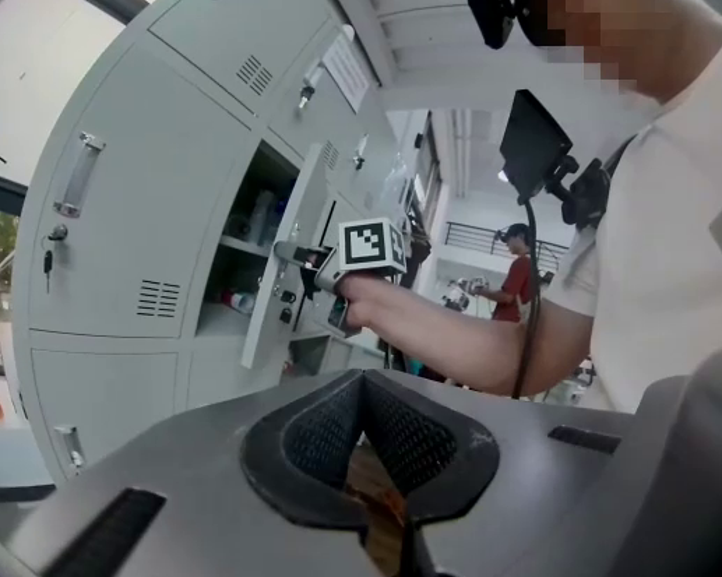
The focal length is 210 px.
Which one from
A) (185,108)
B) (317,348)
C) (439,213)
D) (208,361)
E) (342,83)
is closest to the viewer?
(185,108)

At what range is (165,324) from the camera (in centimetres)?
29.3

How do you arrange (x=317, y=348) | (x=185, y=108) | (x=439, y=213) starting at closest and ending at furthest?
(x=185, y=108)
(x=317, y=348)
(x=439, y=213)

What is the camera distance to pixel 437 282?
603.1 cm

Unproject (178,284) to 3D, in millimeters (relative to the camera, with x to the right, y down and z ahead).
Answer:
(-316, -1, 298)

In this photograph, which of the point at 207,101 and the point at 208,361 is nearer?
the point at 207,101

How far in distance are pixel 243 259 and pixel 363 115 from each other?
0.671 meters

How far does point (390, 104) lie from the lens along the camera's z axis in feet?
4.512

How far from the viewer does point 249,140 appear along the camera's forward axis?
32.2 centimetres

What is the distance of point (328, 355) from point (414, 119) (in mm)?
2711

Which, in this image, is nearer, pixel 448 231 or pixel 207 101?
pixel 207 101

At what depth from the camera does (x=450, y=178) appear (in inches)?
210.18

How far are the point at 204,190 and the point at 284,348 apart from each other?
0.470 metres

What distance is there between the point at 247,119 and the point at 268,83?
0.330 ft

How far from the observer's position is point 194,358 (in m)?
0.359

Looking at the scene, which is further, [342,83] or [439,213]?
[439,213]

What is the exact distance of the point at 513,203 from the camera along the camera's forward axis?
5064 mm

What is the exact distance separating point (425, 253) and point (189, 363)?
6.263 feet

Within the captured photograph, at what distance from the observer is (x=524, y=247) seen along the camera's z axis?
1312 mm

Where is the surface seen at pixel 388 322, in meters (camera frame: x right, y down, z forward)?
(0.036, 0.043, 0.269)

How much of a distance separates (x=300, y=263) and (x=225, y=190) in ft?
0.706

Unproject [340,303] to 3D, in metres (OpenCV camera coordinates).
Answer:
(-0.029, 0.022, 0.291)

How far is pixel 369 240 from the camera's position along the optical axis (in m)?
0.259
